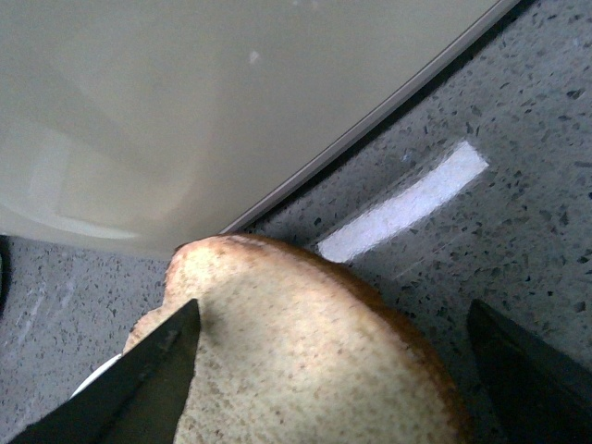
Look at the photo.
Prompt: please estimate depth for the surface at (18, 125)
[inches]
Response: I'd estimate 2.6 in.

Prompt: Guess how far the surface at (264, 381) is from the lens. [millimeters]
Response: That's 93 mm.

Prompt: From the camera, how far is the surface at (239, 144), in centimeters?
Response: 9.3 cm.

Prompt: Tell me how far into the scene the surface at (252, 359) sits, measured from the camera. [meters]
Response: Around 0.095 m.

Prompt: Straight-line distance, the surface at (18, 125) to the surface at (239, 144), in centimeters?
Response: Somewhere around 4.5 cm.

